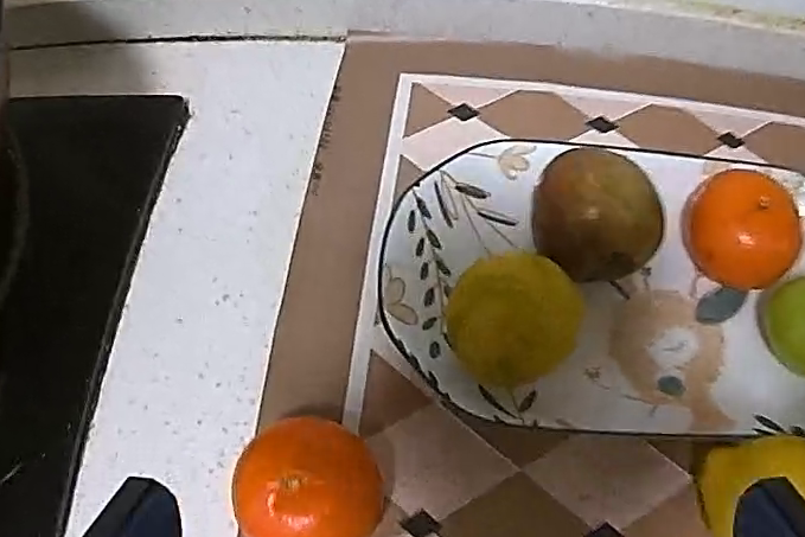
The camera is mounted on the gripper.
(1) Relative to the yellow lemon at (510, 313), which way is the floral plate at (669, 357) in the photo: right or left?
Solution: right
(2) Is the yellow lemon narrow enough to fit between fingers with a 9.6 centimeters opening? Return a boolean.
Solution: true
